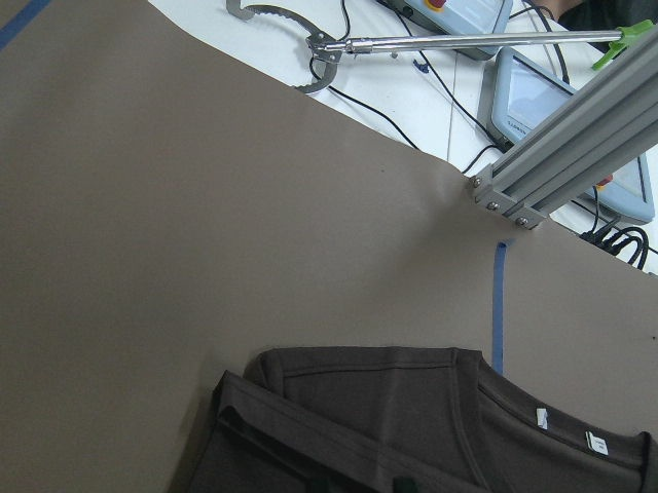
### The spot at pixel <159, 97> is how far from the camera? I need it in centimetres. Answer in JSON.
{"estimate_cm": 33.8}

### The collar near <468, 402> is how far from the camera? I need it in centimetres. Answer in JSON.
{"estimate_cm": 32.9}

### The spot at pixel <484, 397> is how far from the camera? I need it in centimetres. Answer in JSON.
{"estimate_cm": 33.6}

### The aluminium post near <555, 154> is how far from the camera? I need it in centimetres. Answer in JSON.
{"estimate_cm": 36.8}

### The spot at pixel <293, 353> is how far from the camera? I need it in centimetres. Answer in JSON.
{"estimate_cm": 29.1}

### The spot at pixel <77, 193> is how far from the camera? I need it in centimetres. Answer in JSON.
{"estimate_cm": 28.1}

